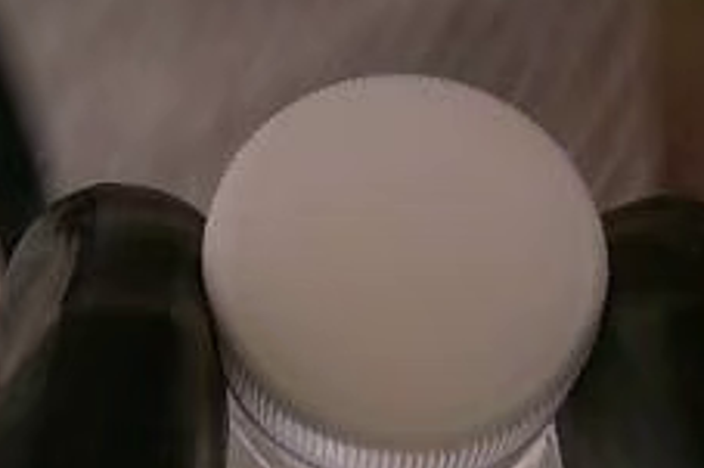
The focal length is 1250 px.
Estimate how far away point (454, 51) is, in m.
0.225
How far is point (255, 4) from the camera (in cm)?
20.3
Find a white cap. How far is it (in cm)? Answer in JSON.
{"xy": [401, 234], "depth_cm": 8.7}
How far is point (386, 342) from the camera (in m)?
0.084
